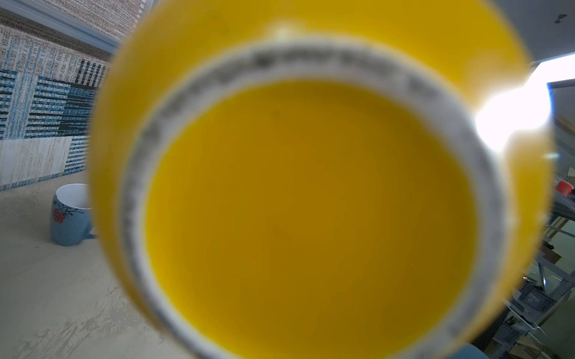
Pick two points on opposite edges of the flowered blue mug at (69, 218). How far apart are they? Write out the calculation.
Physical size ≈ 12.0 cm
Opposite edges: (65, 185), (73, 244)
Size in the image = √((73 − 65)² + (244 − 185)²) = 60 px
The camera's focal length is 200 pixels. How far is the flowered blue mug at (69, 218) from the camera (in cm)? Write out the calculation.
Depth = focal length × physical size / size in the image = 200 × 12.0 / 60 = 40.0 cm
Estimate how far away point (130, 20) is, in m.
0.551
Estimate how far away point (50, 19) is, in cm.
36.0
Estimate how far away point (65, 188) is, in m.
0.414
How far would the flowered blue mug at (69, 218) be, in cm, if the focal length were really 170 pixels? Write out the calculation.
Depth = focal length × physical size / size in the image = 170 × 12.0 / 60 = 34.0 cm
